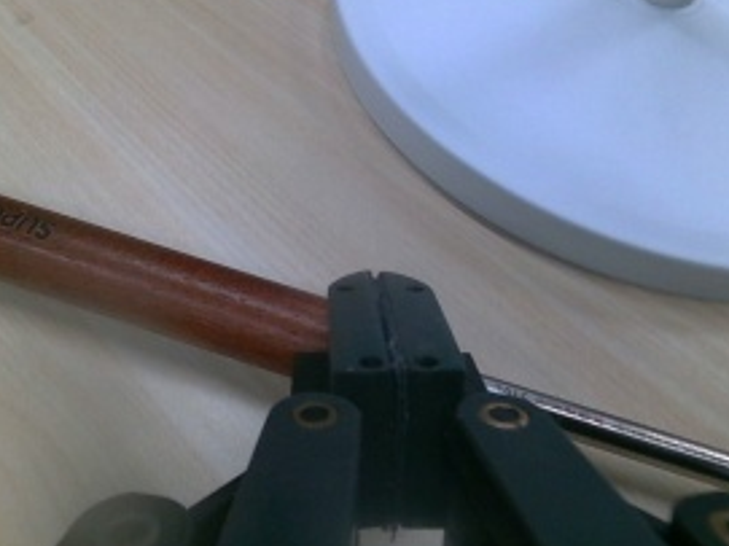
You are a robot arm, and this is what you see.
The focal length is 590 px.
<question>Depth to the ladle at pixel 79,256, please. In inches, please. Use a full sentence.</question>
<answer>From where the picture was taken, the ladle at pixel 79,256 is about 4.5 in away.</answer>
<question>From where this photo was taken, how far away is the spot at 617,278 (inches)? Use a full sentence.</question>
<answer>The spot at 617,278 appears at a camera distance of 5.7 in.</answer>
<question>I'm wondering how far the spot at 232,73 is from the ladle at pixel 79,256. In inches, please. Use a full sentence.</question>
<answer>From the ladle at pixel 79,256 to the spot at 232,73 it is 3.1 in.</answer>
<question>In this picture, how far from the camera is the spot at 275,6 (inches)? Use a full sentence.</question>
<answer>The distance from the camera to the spot at 275,6 is 7.3 in.</answer>
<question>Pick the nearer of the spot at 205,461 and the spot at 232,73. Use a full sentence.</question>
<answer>Out of the spot at 205,461 and the spot at 232,73, closest to the camera is the spot at 205,461.</answer>
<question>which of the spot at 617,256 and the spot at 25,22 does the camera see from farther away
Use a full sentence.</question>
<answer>Of the pair the spot at 617,256 and the spot at 25,22, the one farther out is the spot at 25,22.</answer>
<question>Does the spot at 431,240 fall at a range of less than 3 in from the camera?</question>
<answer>No.</answer>
